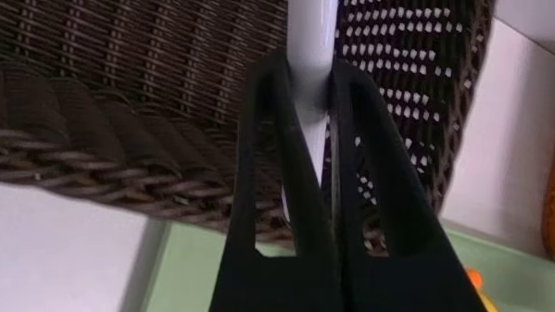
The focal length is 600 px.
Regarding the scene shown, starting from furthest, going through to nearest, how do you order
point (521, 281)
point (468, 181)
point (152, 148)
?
point (521, 281)
point (468, 181)
point (152, 148)

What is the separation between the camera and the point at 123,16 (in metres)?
0.286

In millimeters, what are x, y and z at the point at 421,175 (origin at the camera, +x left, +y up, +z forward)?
(-68, -9, 291)

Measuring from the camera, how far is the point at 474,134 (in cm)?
45.7

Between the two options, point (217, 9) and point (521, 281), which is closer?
point (217, 9)

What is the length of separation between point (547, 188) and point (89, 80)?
39.3cm

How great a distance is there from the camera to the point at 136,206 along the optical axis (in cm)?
21.0

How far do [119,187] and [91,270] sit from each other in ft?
0.379

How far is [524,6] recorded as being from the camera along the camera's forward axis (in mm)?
429

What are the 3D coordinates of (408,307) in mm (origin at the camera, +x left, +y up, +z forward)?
(-15, -17, 72)

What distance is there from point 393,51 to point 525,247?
0.260 m

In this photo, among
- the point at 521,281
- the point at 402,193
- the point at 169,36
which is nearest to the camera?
the point at 402,193

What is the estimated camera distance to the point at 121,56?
28.7cm

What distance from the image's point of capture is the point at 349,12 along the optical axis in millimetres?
342

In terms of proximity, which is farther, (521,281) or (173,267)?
(521,281)

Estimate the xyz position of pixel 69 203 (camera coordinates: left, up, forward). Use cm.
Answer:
(10.2, -2.3, 29.4)

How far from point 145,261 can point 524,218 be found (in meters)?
0.322

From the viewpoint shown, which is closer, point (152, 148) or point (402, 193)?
point (402, 193)

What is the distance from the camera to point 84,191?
7.84 inches

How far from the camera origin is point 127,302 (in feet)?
1.031

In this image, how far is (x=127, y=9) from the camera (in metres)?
0.287

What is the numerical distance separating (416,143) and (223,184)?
0.363ft

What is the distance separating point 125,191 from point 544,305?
1.385 feet
